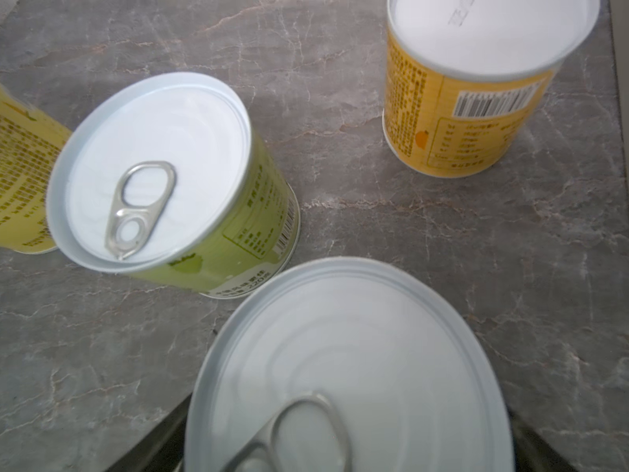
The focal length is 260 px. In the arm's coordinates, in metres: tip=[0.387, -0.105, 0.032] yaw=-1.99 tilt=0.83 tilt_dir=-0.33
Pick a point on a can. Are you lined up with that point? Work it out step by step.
Can: at (474, 56)
Going straight down, the gripper lands at: (340, 385)
Error right in the picture ≈ 0.051 m
Error up in the picture ≈ 0.102 m
Picture right, in the arm's axes = (cos(yaw), sin(yaw)) = (cos(-1.99), sin(-1.99)) = (-0.407, -0.913)
Picture up, in the arm's axes = (-sin(yaw), cos(yaw)) = (0.913, -0.407)
Move = error right · picture right + error up · picture up = 0.051 · (-0.407, -0.913) + 0.102 · (0.913, -0.407) = (0.072, -0.088) m
Target = tip + move = (0.387, -0.105) + (0.072, -0.088) = (0.459, -0.193) m
Distance to move = √(0.072² + (-0.088)²) = 0.114 m
Lined up (within 0.02 m)? 0.114 ≥ 0.02, so no
